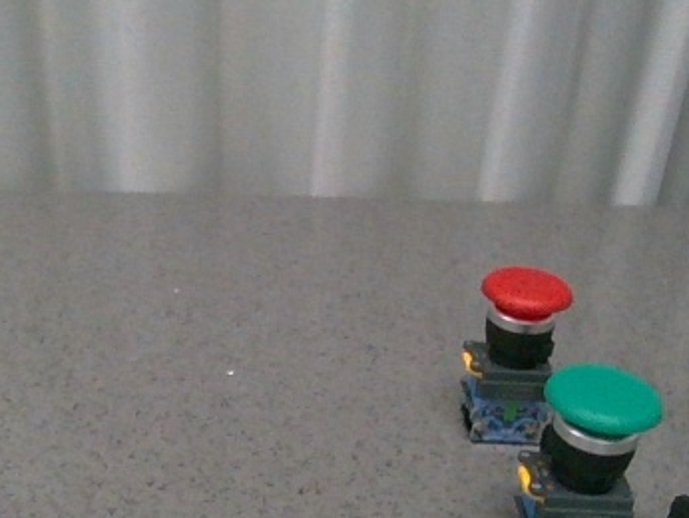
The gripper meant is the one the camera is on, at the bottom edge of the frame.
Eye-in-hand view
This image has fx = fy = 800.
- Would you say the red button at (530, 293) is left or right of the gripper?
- Right.
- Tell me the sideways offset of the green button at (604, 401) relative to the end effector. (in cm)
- 11.0 centimeters to the right.
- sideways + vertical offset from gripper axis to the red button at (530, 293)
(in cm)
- 11.1 centimeters to the right / 8.0 centimeters down.
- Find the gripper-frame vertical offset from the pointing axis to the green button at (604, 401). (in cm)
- 7.9 centimeters down.
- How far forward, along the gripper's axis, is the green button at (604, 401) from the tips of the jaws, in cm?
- 14.2 centimeters.
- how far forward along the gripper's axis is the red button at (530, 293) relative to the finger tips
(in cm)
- 22.3 centimeters.
